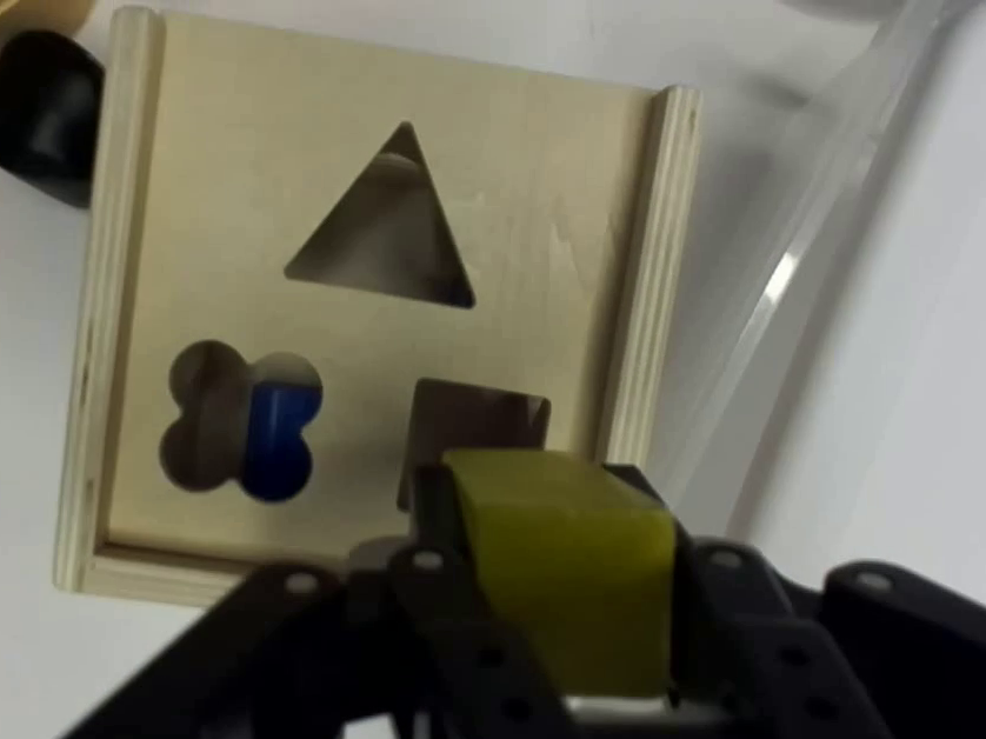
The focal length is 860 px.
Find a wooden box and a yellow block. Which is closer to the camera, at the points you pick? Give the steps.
Wooden box: pixel (272, 125), depth ≈ 20.8 cm
Yellow block: pixel (571, 533), depth ≈ 13.3 cm
Compare the depths: 13.3 < 20.8
Closer: yellow block
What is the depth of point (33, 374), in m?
0.35
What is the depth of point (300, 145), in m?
0.21
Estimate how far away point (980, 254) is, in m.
0.23
